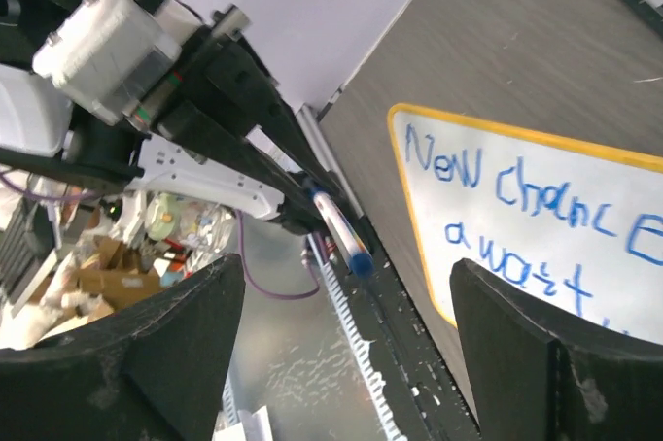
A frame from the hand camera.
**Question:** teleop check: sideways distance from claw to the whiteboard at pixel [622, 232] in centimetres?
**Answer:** Right: 15.8 cm.

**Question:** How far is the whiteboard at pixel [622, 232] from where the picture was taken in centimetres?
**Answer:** Around 24.2 cm.

